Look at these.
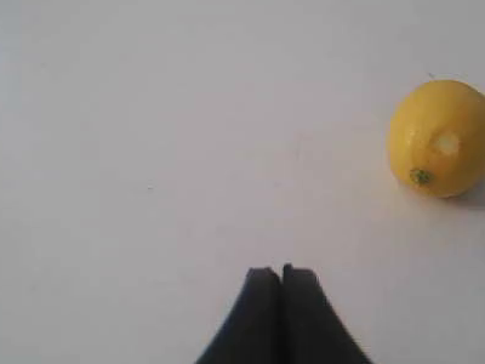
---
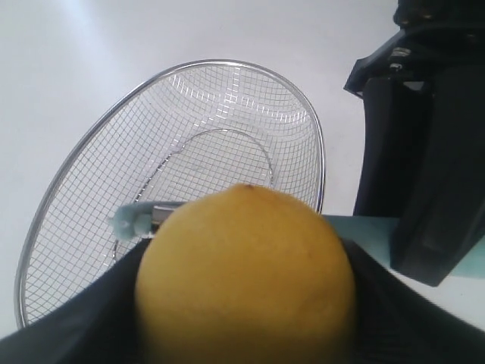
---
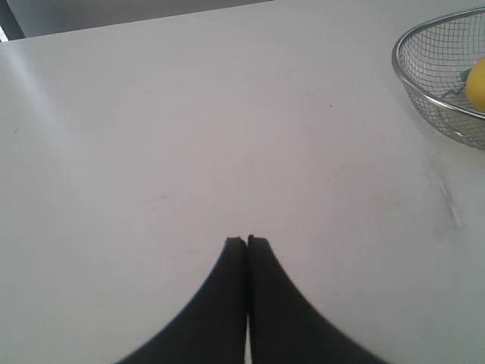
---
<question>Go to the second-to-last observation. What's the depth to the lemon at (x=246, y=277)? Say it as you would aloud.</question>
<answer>Seventy-eight millimetres.</answer>
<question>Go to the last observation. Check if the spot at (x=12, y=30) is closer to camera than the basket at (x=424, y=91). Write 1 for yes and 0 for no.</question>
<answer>0</answer>
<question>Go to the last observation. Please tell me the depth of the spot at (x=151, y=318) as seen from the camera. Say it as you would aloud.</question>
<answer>Two hundred forty-three millimetres.</answer>
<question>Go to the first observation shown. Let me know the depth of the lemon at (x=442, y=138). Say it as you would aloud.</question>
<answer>Two hundred eighty millimetres.</answer>
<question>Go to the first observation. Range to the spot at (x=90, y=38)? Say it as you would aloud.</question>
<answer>Four hundred forty-nine millimetres.</answer>
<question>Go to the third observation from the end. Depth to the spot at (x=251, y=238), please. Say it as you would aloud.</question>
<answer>Three hundred millimetres.</answer>
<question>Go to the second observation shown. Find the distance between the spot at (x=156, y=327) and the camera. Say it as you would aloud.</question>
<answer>Seventy-nine millimetres.</answer>
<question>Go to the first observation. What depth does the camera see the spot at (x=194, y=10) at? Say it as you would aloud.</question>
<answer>Four hundred seventy-seven millimetres.</answer>
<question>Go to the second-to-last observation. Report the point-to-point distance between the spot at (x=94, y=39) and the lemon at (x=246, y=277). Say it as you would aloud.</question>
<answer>Four hundred ninety-one millimetres.</answer>
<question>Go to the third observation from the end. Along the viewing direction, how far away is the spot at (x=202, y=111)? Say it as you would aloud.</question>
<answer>Three hundred seventy-nine millimetres.</answer>
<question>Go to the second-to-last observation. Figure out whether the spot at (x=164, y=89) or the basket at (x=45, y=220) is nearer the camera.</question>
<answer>The basket at (x=45, y=220).</answer>
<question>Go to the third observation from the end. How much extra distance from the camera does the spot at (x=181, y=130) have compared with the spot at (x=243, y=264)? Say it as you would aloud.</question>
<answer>Seventy-six millimetres.</answer>
